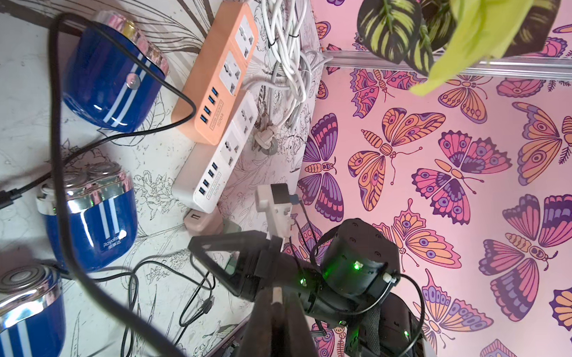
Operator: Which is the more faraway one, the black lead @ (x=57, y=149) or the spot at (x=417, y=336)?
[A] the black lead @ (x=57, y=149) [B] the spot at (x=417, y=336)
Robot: B
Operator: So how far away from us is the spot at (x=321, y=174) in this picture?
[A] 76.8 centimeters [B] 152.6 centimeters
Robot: A
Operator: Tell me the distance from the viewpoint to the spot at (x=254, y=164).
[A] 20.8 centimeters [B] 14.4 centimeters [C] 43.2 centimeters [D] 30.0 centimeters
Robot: C
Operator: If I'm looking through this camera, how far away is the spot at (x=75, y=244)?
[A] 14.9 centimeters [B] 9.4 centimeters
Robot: A
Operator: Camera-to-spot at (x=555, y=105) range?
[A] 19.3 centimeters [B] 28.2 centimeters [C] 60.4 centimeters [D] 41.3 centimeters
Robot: C
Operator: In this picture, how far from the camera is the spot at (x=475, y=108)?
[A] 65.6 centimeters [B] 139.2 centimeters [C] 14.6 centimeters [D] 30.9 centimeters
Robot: A
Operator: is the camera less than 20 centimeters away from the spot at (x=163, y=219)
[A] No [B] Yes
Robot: A
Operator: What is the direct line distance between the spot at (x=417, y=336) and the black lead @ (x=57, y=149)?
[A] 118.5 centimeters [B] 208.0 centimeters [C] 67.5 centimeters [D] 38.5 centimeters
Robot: D
